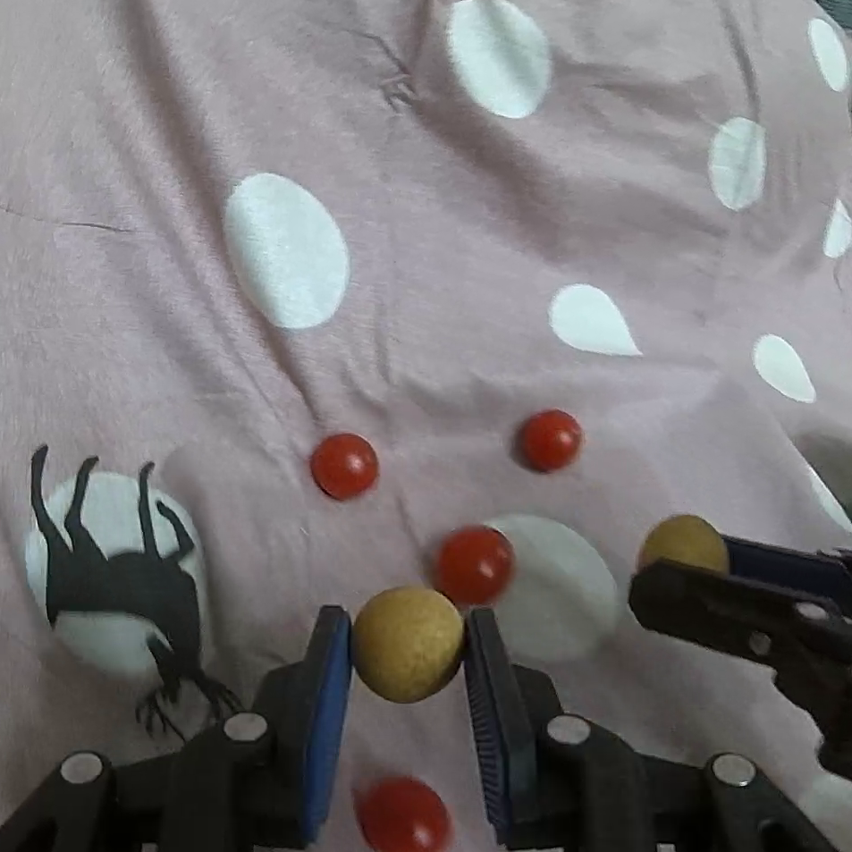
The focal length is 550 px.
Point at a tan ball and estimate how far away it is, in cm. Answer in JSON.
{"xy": [408, 643], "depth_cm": 10.5}
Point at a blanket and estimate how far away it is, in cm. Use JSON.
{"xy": [412, 262], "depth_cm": 25.7}
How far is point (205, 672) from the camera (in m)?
0.165
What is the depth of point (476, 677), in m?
0.098
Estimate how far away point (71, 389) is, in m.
0.171
